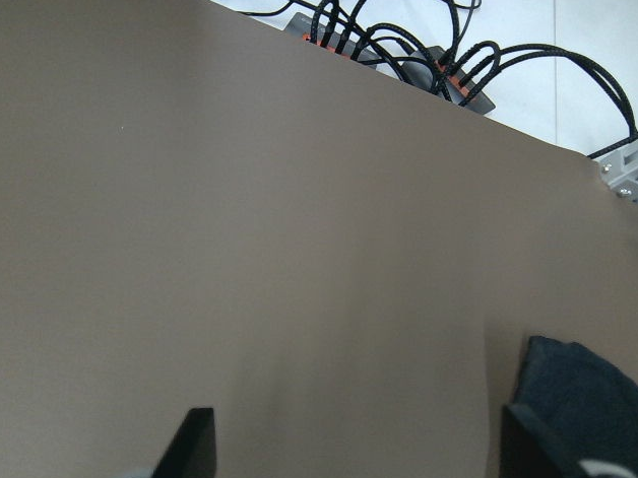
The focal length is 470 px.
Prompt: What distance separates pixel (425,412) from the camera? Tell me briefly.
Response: Pixel (425,412) is at a depth of 10.9 in.

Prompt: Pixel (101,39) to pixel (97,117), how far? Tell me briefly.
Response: Taking depth into account, pixel (101,39) and pixel (97,117) are 2.4 in apart.

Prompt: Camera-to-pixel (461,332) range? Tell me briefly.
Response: The distance from the camera to pixel (461,332) is 12.2 in.

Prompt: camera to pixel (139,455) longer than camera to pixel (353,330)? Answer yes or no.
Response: no

